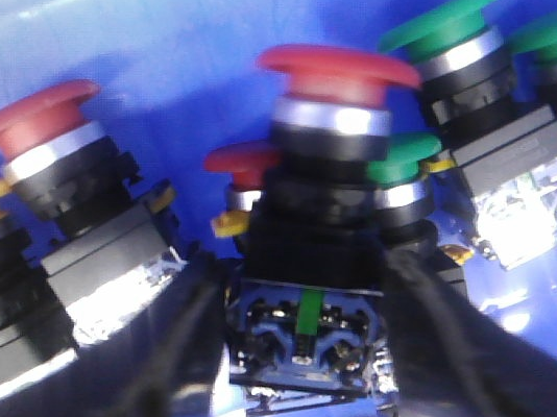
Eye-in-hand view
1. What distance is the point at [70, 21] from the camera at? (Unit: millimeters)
160 mm
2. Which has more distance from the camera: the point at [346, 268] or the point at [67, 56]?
the point at [67, 56]
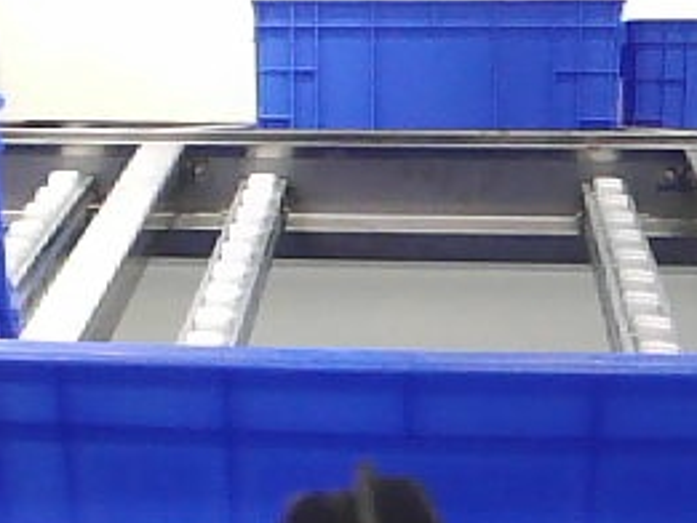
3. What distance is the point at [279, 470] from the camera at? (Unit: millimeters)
511 mm
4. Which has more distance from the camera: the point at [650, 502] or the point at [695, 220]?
the point at [695, 220]
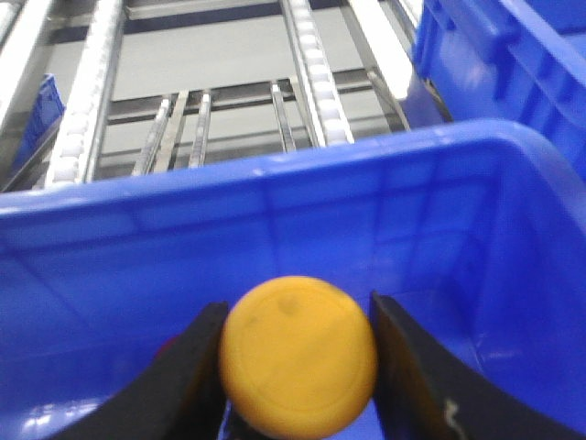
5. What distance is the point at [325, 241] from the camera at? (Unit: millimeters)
282 mm
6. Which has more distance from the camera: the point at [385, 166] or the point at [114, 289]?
the point at [114, 289]
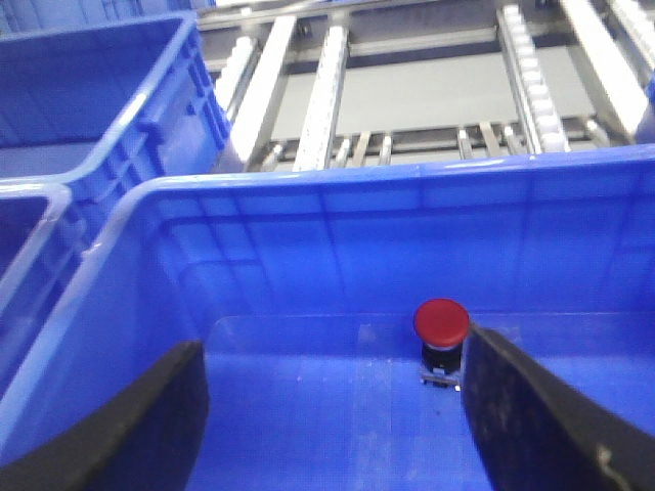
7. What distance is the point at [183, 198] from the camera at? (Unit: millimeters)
375 mm
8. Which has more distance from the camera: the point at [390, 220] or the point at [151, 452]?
the point at [390, 220]
